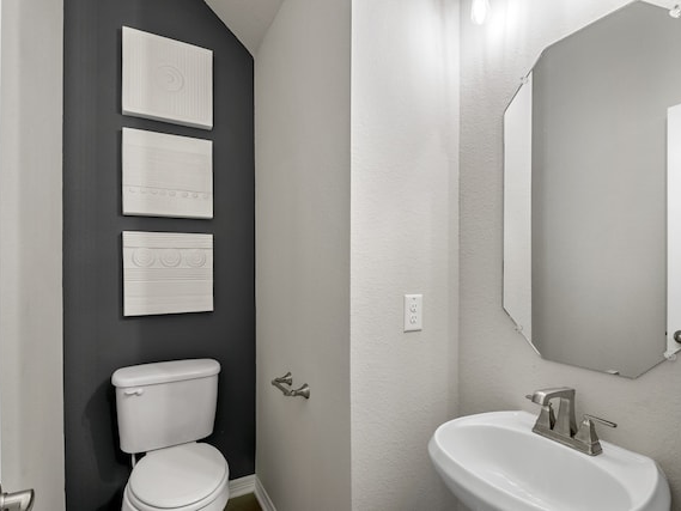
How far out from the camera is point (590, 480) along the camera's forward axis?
34.2 inches

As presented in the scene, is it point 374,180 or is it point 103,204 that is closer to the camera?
point 374,180

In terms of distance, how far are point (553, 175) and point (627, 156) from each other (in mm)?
198

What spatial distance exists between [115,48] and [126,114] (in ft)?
1.01

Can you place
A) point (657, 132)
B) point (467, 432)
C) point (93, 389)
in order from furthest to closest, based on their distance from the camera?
point (93, 389) → point (467, 432) → point (657, 132)

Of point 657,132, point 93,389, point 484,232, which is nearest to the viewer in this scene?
point 657,132

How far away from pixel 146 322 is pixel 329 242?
3.71 feet

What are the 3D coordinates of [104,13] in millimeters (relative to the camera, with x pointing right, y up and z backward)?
(-1086, 1117, -1747)

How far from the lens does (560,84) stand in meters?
1.06

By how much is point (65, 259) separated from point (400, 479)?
1647 mm

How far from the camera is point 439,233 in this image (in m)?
1.33

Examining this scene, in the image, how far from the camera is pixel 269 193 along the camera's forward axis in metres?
1.86

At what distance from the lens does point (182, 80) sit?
1860mm

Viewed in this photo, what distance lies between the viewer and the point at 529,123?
1147 millimetres

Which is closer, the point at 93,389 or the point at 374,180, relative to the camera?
the point at 374,180

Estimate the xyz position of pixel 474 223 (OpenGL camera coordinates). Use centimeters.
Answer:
(48, 12, -132)

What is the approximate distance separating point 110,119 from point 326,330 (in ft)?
4.72

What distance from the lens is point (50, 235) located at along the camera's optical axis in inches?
59.0

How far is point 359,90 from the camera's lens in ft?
3.79

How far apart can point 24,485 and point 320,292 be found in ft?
3.48

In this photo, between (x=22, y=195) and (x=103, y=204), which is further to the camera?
(x=103, y=204)

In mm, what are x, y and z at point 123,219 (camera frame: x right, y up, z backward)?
(-1025, 170, -1791)

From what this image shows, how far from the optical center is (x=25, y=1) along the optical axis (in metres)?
1.23
